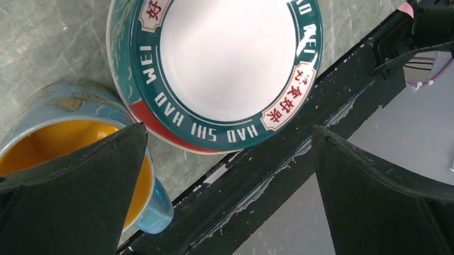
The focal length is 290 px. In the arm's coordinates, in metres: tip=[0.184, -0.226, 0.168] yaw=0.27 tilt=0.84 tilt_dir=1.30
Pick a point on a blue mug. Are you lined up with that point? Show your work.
Blue mug: pixel (74, 113)
Going straight down, the gripper lands at: (163, 93)
Error right in the image ≈ -0.069 m
Error up in the image ≈ 0.007 m (measured parallel to the ground, though from here the point appears below the landing spot)
Image right, in the arm's axes = (cos(yaw), sin(yaw)) = (cos(0.27), sin(0.27)) = (0.964, 0.267)
Image up, in the arm's axes = (-sin(yaw), cos(yaw)) = (-0.267, 0.964)
Move = error right * image right + error up * image up = -0.069 * (0.964, 0.267) + 0.007 * (-0.267, 0.964) = (-0.068, -0.012) m
Goal = tip + move = (0.184, -0.226) + (-0.068, -0.012) = (0.116, -0.238) m
Distance to move = sqrt((-0.068)^2 + (-0.012)^2) = 0.069 m
Lined up (within 0.02 m)? 0.069 >= 0.02, so no
